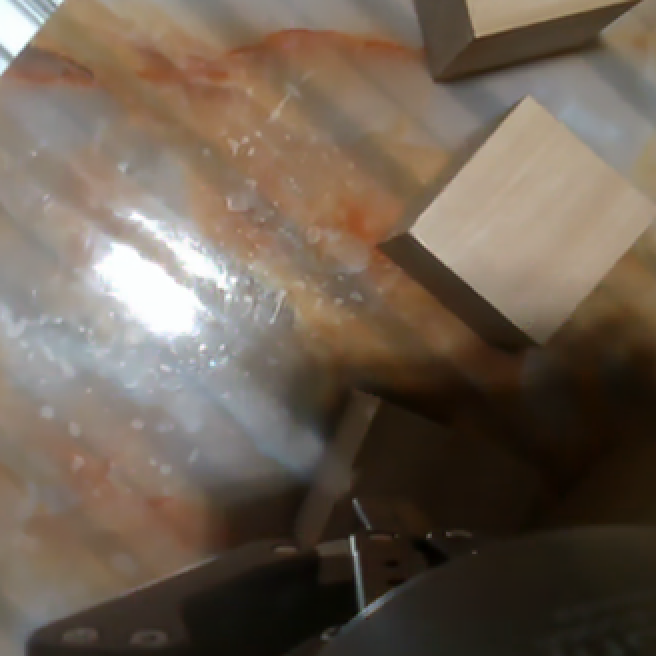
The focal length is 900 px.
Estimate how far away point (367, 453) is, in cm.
29.9
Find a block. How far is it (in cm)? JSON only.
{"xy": [515, 5], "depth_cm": 30.2}
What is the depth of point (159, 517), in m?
0.35
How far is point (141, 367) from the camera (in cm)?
35.3
